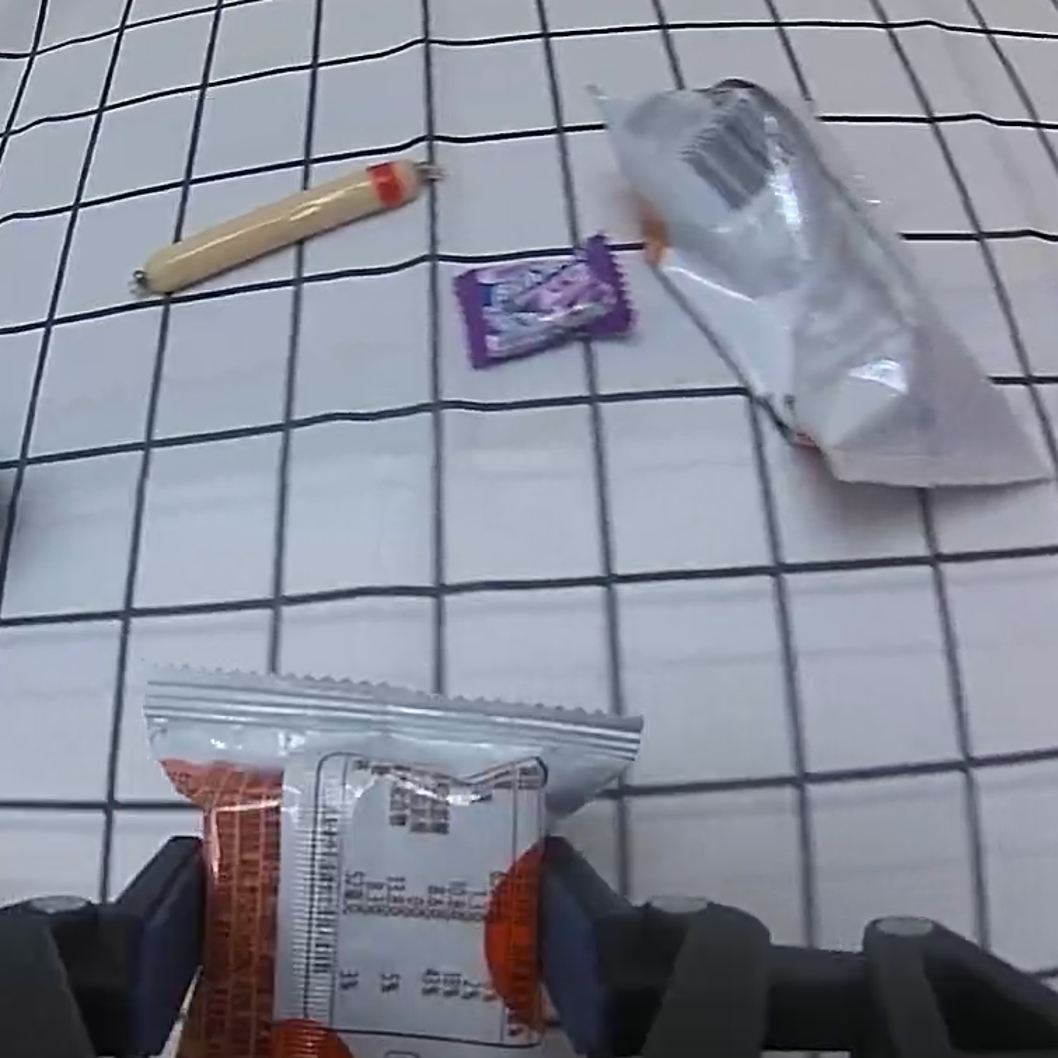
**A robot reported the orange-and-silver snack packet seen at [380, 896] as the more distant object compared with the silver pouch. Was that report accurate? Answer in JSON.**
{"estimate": "no"}

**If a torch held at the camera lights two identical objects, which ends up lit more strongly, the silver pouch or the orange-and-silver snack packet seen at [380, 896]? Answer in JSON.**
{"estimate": "the orange-and-silver snack packet"}

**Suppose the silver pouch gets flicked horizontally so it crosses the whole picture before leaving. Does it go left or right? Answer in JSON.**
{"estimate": "left"}

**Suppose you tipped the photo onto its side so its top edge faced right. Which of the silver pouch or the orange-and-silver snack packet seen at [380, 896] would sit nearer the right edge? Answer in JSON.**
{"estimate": "the silver pouch"}

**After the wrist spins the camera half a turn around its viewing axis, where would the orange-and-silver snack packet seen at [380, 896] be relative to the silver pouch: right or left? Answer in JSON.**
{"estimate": "right"}

